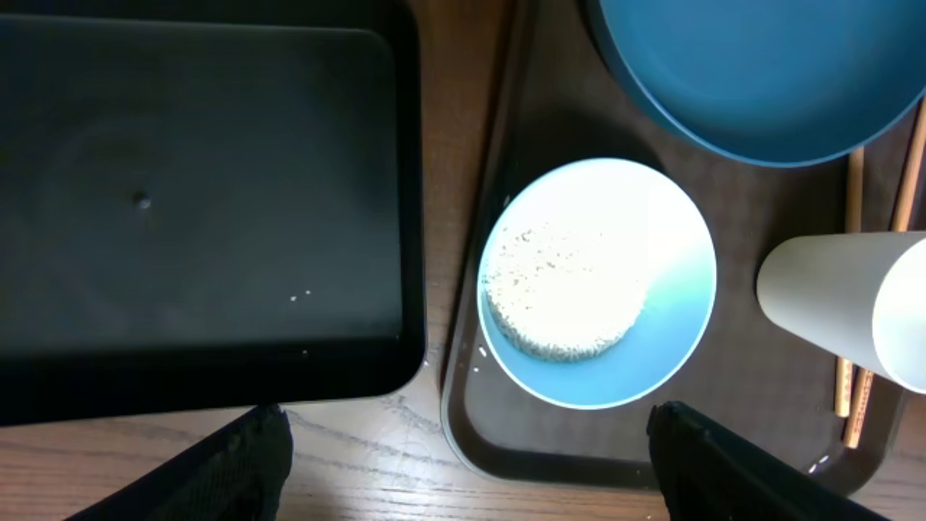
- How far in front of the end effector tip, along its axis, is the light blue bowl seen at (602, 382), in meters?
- 0.125 meters.
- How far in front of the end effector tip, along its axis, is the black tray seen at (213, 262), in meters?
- 0.143 meters.
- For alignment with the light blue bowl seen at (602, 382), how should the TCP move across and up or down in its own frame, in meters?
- 0.073 meters to the right / 0.095 meters down.
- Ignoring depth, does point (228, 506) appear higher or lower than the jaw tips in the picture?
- Lower.
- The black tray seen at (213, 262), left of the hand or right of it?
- Left.
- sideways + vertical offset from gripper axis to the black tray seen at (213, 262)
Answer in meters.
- 0.129 meters to the left / 0.034 meters down.
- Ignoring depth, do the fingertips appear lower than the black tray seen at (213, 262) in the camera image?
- Yes.
